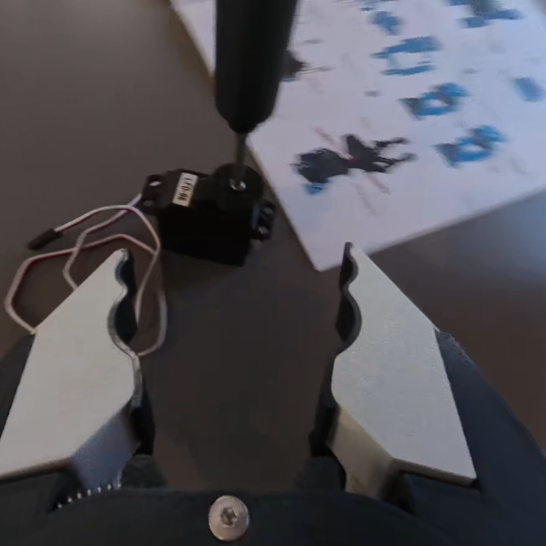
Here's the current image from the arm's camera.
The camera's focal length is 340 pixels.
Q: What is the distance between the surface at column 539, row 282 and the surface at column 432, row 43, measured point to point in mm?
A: Roughly 187 millimeters.
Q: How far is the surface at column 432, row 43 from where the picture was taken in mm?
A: The depth is 267 millimeters.
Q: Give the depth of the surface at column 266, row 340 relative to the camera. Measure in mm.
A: Roughly 157 millimeters from the viewpoint.
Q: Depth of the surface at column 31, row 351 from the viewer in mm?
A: Roughly 78 millimeters from the viewpoint.
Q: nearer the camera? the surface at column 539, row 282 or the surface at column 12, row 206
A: The surface at column 12, row 206 sits closer.
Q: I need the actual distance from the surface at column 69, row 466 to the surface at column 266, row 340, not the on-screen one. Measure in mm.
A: I'd say 105 millimeters.
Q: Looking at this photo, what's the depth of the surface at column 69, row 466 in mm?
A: It's about 57 millimeters away.
